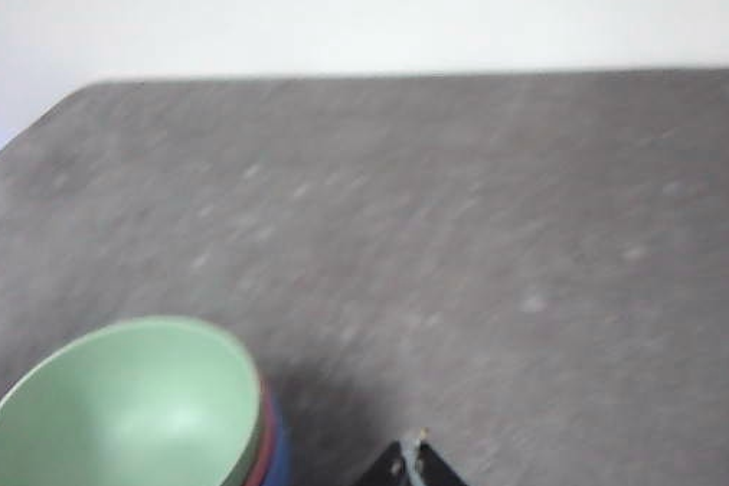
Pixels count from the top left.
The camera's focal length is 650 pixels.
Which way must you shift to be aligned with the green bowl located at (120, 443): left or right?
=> Left.
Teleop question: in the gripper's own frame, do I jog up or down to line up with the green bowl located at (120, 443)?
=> Down.
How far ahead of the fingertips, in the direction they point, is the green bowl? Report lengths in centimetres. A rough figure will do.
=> ~25 cm.
